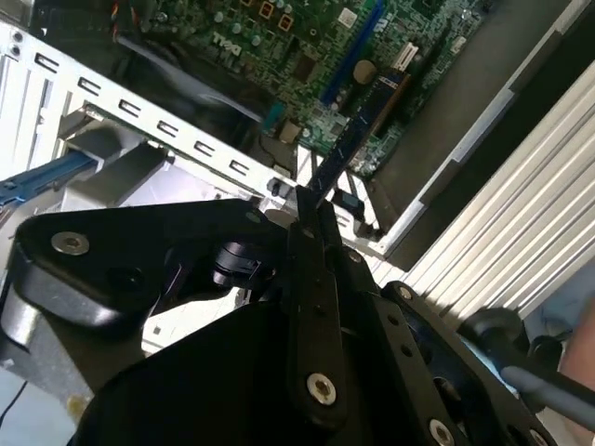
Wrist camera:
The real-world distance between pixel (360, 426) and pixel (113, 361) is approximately 5 cm.
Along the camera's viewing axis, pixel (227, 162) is 21 cm out.
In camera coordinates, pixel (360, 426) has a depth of 7 cm.
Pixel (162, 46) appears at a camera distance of 23 cm.
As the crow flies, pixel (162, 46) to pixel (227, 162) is 9 cm.
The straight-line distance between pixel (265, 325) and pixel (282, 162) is 18 cm.
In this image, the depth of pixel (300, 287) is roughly 9 cm.
